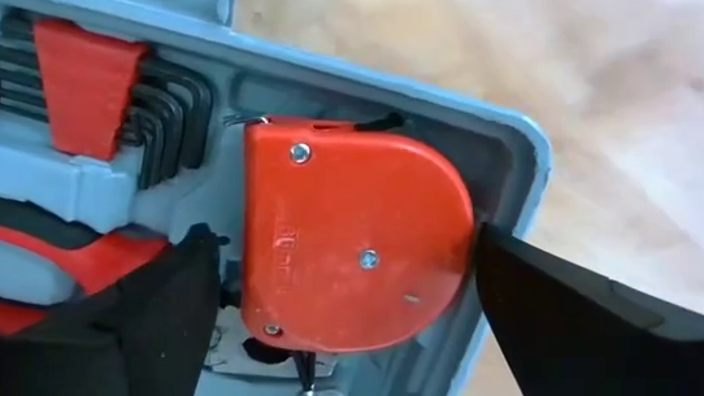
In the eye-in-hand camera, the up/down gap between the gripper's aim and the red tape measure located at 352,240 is 7 mm up.
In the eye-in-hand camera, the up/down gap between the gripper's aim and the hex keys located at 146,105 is 35 mm up.
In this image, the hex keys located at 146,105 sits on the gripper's left.
